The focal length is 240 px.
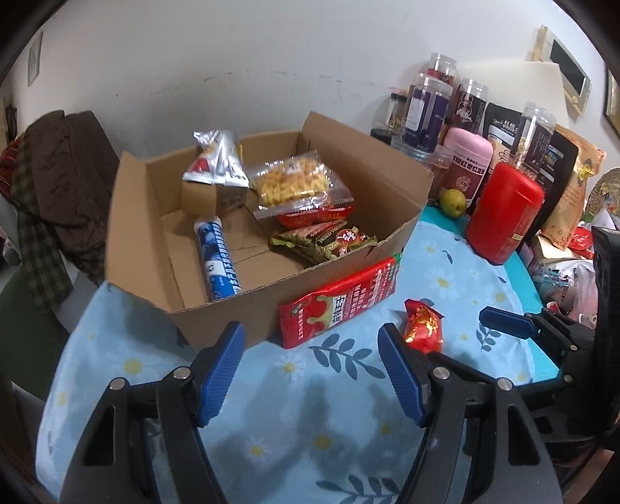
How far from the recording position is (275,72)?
418 millimetres

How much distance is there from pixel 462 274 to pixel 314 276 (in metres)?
0.243

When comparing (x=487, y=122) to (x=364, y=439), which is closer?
(x=364, y=439)

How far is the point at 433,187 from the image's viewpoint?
380mm

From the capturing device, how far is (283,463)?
0.121 m

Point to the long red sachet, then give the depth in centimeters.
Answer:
(341, 302), 18.6 centimeters

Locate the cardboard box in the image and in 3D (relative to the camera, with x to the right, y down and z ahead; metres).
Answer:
(258, 315), at (-0.033, 0.034, 0.149)

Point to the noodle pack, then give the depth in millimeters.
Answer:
[295,182], 233 millimeters

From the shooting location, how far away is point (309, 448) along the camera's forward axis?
13.2cm

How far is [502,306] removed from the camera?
0.776ft

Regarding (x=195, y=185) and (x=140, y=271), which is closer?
(x=140, y=271)

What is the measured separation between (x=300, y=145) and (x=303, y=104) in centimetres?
22.9

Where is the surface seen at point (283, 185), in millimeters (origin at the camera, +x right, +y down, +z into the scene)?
(-25, -77, 231)

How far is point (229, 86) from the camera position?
0.454 metres

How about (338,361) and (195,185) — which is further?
(195,185)

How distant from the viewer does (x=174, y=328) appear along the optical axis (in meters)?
0.182

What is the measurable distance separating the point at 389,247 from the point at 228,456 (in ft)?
0.675

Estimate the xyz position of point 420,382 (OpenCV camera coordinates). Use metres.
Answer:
(0.038, 0.041, 0.068)

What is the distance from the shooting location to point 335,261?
0.500ft

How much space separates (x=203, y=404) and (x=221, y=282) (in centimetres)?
13.9
